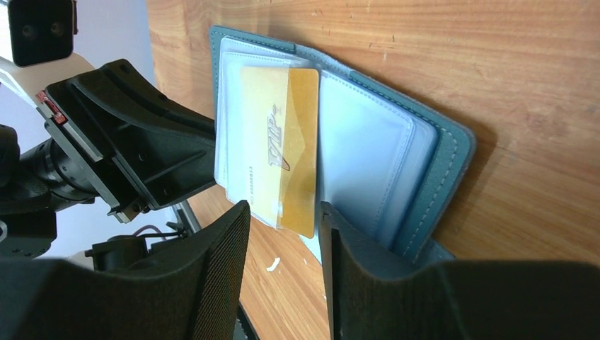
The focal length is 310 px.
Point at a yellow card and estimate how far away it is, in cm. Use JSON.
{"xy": [280, 90], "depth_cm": 14.4}
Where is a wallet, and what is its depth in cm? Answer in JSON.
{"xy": [394, 154], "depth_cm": 10.7}
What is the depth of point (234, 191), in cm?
19.1
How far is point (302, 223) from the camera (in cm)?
16.3
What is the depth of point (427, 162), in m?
0.10
